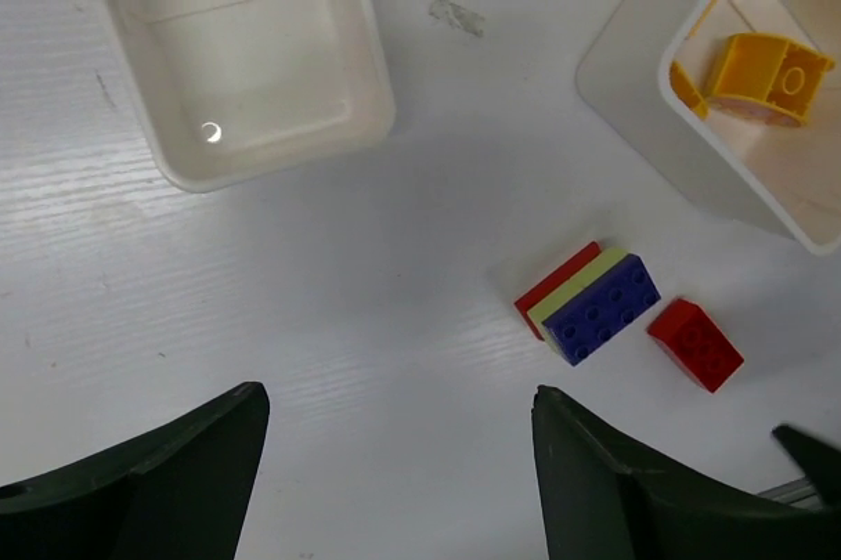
[request] If you guide a person sharing the camera's view toward the lime green lego seen at (610,256) by clock directions, with 12 straight ahead, is it closer to 9 o'clock or 3 o'clock?
[reply] 3 o'clock
[request] Which way should I slide the crop box to centre the lime green lego seen at (610,256), left or right?
[reply] Right
